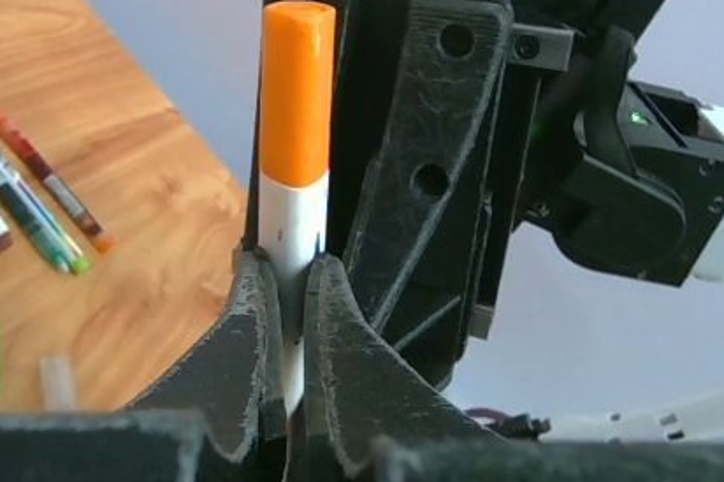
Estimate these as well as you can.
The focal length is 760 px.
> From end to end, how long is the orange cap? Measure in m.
0.030
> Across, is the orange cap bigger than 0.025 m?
no
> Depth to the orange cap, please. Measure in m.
0.116
